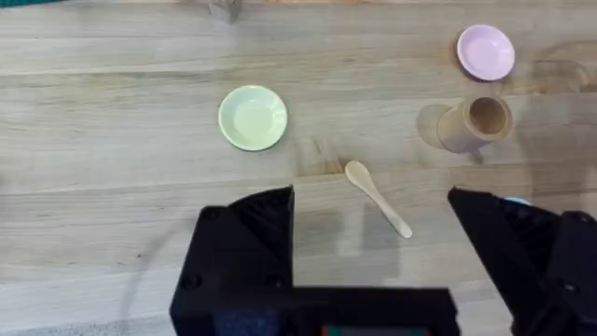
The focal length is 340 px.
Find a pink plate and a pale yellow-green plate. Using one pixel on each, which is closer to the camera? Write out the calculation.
Pink plate: pixel (486, 51), depth ≈ 45.4 cm
Pale yellow-green plate: pixel (252, 118), depth ≈ 40.4 cm
Depths: 40.4 < 45.4
Answer: pale yellow-green plate
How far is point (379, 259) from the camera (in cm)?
39.2
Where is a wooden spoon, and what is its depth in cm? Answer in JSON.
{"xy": [377, 197], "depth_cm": 40.1}
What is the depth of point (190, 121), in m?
0.399
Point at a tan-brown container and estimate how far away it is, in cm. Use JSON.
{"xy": [476, 121], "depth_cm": 40.7}
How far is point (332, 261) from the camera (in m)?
0.386
